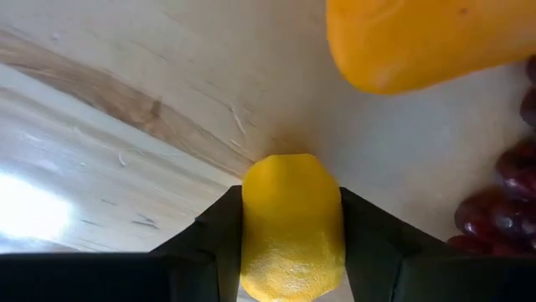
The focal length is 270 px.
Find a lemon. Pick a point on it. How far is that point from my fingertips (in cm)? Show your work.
Where the fingertips would meet: at (295, 200), depth ≈ 11.0 cm
Lemon: at (293, 235), depth ≈ 8.4 cm
Forward = object depth - fingertip depth = 8.4 - 11.0 = -2.6 cm
Right of the fingertips ≈ -0.3 cm
Down from the fingertips ≈ 0.6 cm
Total distance = √(forward² + right² + down²) = √((-2.6)² + (-0.3)² + 0.6²) = 2.7 cm
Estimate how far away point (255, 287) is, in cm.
8.9
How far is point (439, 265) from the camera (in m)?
0.051
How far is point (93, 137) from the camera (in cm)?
10.9
